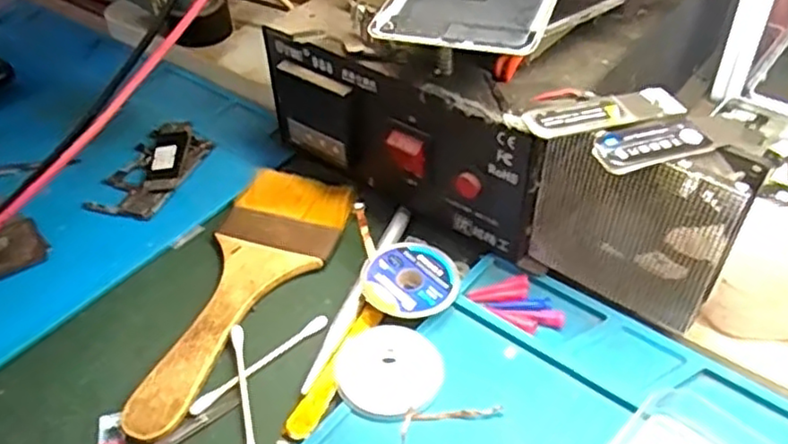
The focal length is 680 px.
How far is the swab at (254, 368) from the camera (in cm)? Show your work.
Edges: (188, 413), (326, 317)
Real size across the view ≈ 7.4 cm
Size in pixels = √((326 - 188)² + (413 - 317)²) = 168 px
Distance = focal length · real size / size in pixels = 680 · 7.4 / 168 = 30.0 cm
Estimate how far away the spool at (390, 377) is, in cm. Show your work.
Edges: (334, 371), (444, 371)
Real size across the view ≈ 4.7 cm
Size in pixels = 444 - 334 = 110 px
Distance = focal length · real size / size in pixels = 680 · 4.7 / 110 = 29.1 cm
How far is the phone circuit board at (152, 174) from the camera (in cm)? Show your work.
Edges: (189, 122), (106, 214)
Real size across the view ≈ 7.3 cm
Size in pixels = √((189 - 106)² + (214 - 122)²) = 124 px
Distance = focal length · real size / size in pixels = 680 · 7.3 / 124 = 40.0 cm
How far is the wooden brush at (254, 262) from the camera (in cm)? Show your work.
Edges: (313, 178), (142, 441)
Real size across the view ≈ 15.1 cm
Size in pixels = √((313 - 142)² + (441 - 178)²) = 314 px
Distance = focal length · real size / size in pixels = 680 · 15.1 / 314 = 32.7 cm
